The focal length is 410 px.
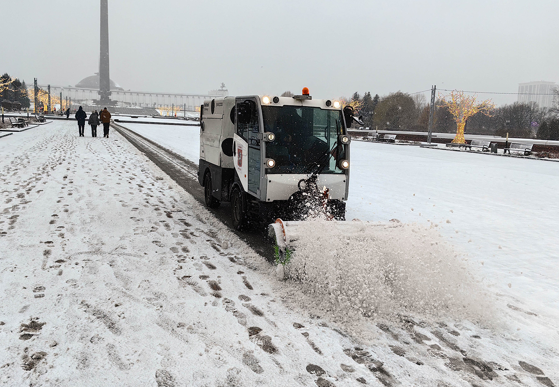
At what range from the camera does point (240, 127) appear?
6.89 metres

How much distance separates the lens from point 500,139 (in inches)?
1764

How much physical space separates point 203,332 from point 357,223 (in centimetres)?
242

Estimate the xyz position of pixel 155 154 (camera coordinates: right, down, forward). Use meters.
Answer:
(-5.42, -1.71, 17.88)

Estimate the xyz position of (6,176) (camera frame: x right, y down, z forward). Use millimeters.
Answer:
(-7262, -464, 10922)

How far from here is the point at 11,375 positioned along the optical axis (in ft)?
9.71

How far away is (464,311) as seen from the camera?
4320mm

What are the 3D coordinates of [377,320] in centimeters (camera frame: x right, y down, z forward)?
(97, 126, 406)

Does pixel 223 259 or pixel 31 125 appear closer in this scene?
pixel 223 259

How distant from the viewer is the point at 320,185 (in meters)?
6.24

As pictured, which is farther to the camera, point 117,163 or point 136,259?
point 117,163

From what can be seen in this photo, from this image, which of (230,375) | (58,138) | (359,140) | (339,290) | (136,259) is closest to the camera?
(230,375)

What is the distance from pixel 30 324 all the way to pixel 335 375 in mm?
2694

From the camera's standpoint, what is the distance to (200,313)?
13.1 feet

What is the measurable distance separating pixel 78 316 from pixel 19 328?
466mm

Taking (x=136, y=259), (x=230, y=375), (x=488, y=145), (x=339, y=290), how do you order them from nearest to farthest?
(x=230, y=375) → (x=339, y=290) → (x=136, y=259) → (x=488, y=145)

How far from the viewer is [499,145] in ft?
107

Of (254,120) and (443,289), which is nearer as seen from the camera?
(443,289)

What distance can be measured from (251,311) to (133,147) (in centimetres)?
1808

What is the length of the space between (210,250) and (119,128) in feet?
115

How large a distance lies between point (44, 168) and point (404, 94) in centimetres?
7489

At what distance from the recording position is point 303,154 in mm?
6246

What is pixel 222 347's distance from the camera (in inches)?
135
